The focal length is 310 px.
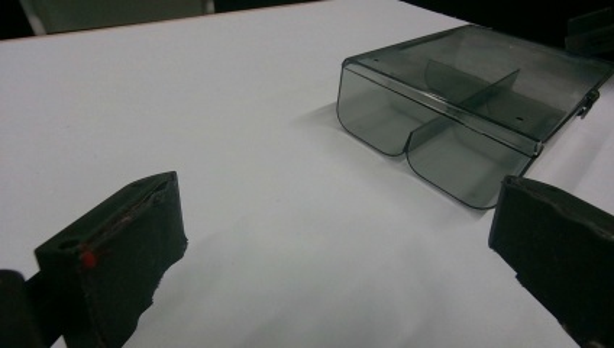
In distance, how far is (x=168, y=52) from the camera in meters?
0.309

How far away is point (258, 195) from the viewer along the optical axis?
17.2 cm

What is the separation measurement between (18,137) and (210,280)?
16.6cm

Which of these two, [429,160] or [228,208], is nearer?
[228,208]

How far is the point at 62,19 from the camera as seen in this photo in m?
1.417

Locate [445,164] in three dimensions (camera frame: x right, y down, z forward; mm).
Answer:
(80, -5, 180)

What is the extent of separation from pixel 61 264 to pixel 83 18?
1.903 metres

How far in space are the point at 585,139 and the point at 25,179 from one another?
15.05 inches

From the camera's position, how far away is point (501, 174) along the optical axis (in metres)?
0.157

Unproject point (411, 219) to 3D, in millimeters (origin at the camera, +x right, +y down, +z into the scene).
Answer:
(57, 25, 168)

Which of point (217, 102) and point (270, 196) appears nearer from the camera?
point (270, 196)

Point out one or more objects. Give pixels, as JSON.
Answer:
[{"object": "box", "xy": [464, 102]}]

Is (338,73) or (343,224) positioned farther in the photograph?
(338,73)

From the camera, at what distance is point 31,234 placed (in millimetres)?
142

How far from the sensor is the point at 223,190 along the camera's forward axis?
0.568ft

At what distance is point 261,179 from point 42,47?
0.278 meters

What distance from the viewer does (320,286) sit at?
0.135 meters

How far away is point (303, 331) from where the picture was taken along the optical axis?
121 millimetres
